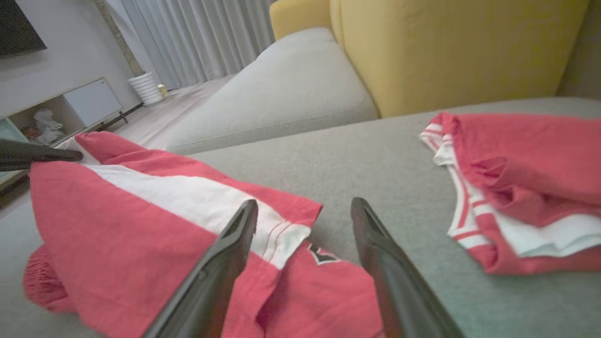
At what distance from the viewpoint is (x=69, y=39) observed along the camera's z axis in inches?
88.80

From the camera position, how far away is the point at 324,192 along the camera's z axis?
21.7 cm

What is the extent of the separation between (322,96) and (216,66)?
3.567 meters

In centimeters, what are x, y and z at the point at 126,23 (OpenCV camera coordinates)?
(-233.9, -219.5, 296.2)

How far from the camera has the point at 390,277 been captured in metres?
0.070

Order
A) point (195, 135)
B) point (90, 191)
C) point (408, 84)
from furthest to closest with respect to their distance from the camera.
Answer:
point (195, 135) → point (408, 84) → point (90, 191)

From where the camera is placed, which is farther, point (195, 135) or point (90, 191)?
point (195, 135)

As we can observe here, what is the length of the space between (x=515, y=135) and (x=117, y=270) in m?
0.305

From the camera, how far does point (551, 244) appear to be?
0.390 feet

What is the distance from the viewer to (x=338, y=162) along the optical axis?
25.4 cm

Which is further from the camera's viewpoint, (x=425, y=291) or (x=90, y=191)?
(x=90, y=191)

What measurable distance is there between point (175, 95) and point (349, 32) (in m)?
3.123

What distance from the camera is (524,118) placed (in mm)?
183

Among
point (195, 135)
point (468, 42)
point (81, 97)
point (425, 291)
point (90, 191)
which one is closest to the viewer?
point (425, 291)

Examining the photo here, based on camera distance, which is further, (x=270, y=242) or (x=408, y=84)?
(x=408, y=84)

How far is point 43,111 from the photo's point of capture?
187.0 centimetres

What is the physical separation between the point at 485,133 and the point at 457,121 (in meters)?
0.028

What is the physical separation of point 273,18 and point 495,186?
2.857 meters

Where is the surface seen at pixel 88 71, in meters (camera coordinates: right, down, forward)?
(-2.340, -1.280, 2.437)

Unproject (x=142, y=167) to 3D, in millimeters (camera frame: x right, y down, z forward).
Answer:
(-147, -19, 212)

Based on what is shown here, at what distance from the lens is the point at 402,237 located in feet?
0.530

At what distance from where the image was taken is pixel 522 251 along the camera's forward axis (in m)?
0.121

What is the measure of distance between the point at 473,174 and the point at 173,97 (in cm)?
365.3
